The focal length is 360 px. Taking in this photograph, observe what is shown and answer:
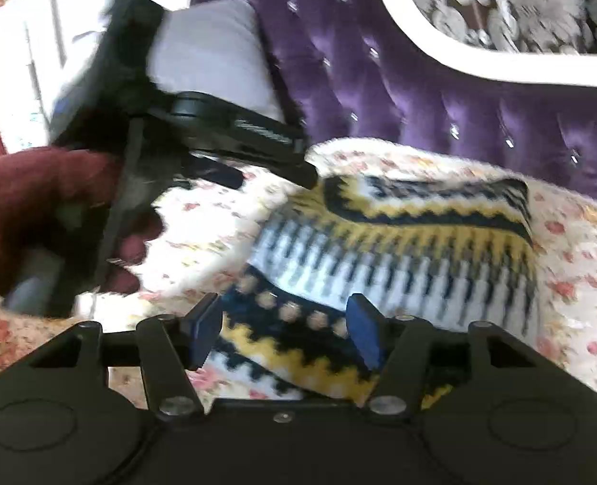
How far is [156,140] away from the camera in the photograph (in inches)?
6.18

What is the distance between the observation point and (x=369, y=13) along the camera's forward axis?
19.97 inches

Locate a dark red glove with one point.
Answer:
[17, 217]

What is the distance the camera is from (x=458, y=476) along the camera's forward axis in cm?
4.0

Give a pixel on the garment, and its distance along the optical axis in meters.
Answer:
(400, 240), 0.219 meters

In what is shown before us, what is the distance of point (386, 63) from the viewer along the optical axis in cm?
51.6

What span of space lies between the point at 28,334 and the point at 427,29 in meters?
0.68

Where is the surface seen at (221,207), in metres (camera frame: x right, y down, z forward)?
(-0.091, -0.040, 0.413)

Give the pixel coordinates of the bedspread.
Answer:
[590,288]

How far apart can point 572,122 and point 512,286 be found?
0.31 metres

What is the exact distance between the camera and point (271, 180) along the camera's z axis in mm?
465

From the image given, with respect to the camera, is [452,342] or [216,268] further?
[216,268]

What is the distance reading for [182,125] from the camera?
0.15 metres

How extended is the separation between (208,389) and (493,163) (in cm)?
44.2

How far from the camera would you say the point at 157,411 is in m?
0.06

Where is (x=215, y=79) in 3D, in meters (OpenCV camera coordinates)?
(-0.127, -0.250, 0.497)

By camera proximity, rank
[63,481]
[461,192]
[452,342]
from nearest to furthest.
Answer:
[63,481] → [452,342] → [461,192]

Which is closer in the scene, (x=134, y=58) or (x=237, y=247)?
(x=134, y=58)

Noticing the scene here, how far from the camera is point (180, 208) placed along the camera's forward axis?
429mm

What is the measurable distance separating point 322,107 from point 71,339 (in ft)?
1.99
